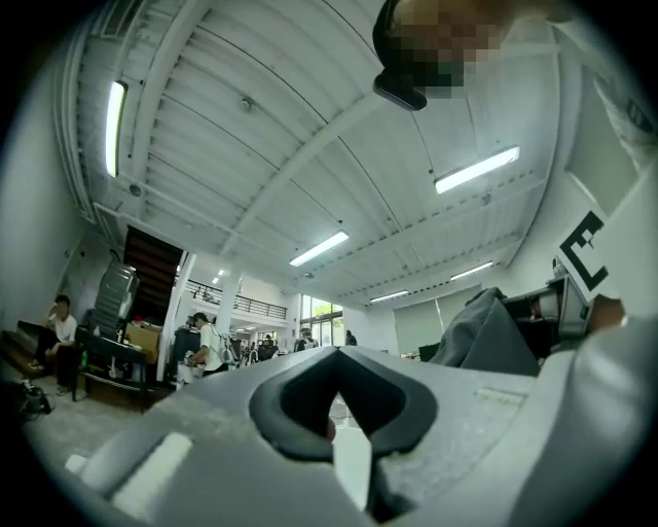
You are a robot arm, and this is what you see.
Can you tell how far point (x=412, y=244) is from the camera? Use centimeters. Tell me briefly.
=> Point (x=412, y=244) appears at a camera distance of 281.5 centimeters.
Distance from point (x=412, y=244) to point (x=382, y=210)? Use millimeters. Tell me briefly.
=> Point (x=382, y=210) and point (x=412, y=244) are 1156 millimeters apart.
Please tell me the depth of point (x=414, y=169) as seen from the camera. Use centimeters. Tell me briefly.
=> From the lens, point (x=414, y=169) is about 152.1 centimeters away.
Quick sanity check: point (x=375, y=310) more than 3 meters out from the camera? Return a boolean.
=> True
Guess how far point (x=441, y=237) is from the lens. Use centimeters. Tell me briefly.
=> The distance between the lens and point (x=441, y=237) is 263.1 centimeters.
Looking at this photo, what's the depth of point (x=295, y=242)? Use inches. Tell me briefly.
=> In camera coordinates, point (x=295, y=242) has a depth of 103.8 inches.
